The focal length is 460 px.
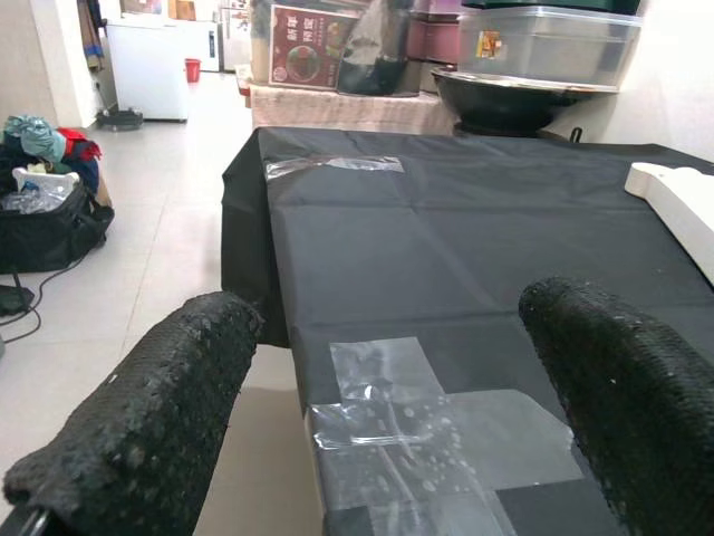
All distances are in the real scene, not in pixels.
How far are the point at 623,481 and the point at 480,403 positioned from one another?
170mm

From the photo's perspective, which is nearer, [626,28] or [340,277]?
[340,277]

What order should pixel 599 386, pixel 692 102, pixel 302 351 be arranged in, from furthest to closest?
pixel 692 102
pixel 302 351
pixel 599 386

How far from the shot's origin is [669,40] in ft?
3.004

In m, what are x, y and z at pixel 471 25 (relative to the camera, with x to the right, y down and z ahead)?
(0.264, -0.578, 1.078)

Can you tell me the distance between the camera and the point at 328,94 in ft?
3.972

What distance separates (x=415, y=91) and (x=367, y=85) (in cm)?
18.2

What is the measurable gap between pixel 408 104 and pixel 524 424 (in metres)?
1.181

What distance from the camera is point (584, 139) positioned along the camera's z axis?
1135mm

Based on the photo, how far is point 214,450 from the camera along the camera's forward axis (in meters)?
0.078

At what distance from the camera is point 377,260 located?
0.366 m

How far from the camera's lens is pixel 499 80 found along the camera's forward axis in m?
0.968

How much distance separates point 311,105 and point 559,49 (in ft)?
1.993

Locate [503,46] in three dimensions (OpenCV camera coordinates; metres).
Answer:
(0.315, -0.487, 0.995)

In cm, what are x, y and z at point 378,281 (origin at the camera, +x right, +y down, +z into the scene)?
(1.3, 1.1, 33.6)

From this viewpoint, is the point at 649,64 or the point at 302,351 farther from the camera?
the point at 649,64

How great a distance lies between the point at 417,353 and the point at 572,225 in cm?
29.6

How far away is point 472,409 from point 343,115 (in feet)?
3.689

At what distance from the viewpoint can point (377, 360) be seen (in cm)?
25.9

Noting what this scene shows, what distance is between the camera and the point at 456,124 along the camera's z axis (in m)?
1.090

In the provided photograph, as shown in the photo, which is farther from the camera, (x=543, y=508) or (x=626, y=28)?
(x=626, y=28)

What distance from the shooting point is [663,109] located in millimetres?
937

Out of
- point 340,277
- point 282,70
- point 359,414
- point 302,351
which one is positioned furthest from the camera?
point 282,70
